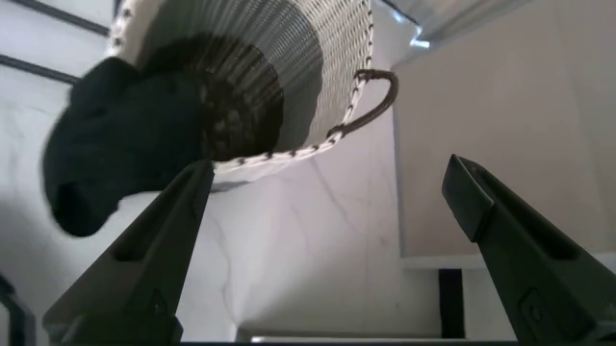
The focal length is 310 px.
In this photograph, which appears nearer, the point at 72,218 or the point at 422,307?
the point at 72,218

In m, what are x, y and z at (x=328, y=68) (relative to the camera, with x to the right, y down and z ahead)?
(0.046, -0.209, 0.621)

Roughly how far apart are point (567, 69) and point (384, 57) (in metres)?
0.644

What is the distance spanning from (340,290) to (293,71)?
0.621 m

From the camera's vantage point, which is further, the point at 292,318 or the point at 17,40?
the point at 292,318

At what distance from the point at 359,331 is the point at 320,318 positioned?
5.90 inches

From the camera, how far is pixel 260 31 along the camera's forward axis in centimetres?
69.9

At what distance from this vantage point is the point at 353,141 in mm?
1053

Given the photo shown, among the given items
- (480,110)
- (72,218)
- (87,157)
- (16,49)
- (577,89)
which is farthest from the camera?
(480,110)

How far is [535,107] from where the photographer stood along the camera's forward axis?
833 millimetres

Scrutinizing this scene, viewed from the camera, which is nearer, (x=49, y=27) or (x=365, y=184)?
(x=49, y=27)

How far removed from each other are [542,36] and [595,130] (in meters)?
0.317

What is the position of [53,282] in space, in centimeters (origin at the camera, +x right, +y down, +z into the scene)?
(-47.1, 20.4, 57.6)

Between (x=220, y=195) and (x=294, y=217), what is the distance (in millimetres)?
214

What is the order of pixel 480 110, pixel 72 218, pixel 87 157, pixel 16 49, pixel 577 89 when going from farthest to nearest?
pixel 480 110
pixel 577 89
pixel 16 49
pixel 72 218
pixel 87 157

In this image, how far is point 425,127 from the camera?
1087mm

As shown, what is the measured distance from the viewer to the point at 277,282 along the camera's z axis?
81.1 centimetres

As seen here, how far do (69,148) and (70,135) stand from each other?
0.040 feet

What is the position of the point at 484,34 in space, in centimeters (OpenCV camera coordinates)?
(58.8, -45.8, 101.3)

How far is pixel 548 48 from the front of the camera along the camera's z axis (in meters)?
0.842

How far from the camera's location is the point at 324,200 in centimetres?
94.0

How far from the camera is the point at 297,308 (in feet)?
2.716

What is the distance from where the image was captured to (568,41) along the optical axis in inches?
31.85
